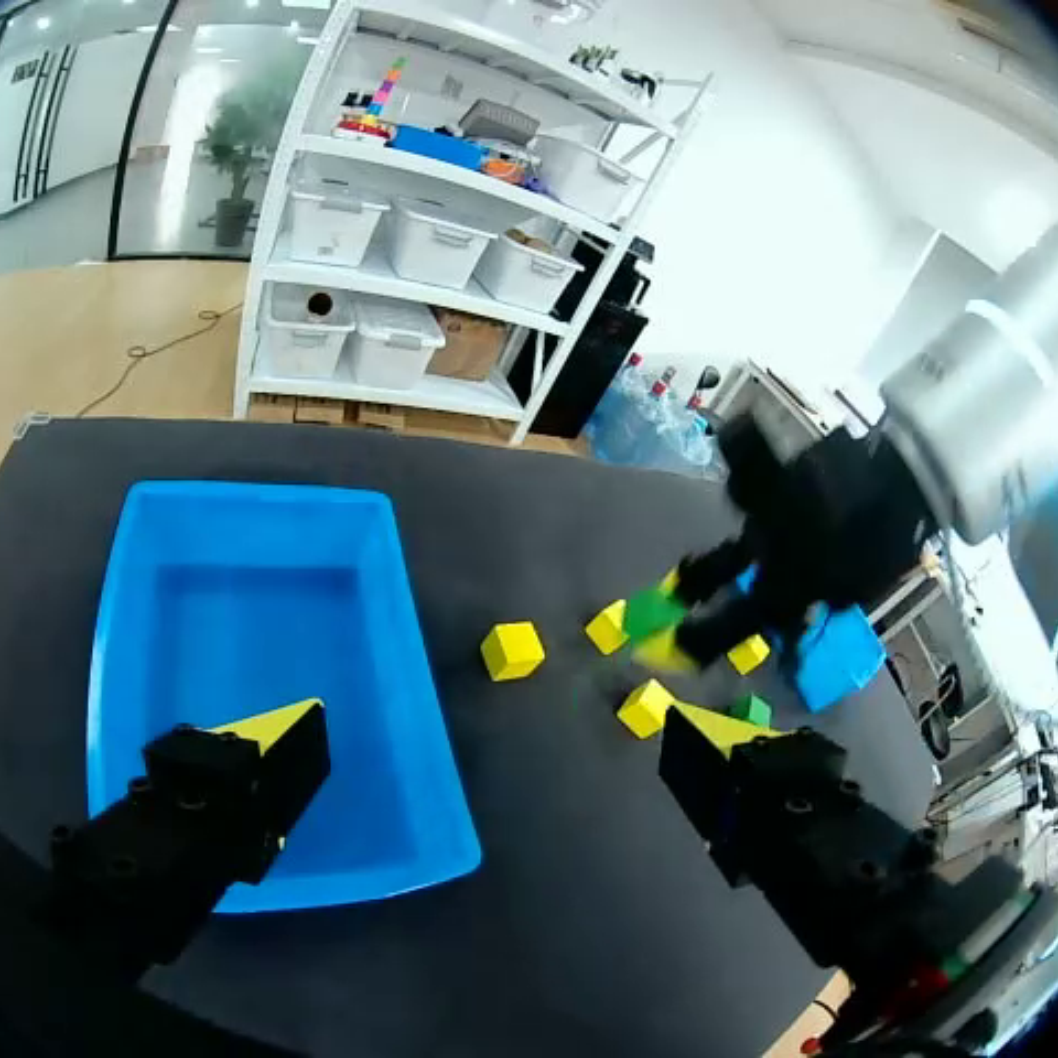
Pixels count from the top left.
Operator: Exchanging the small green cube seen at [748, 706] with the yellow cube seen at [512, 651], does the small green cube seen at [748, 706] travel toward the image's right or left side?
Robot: left
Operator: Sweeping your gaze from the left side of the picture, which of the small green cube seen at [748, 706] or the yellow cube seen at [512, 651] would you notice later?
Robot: the small green cube
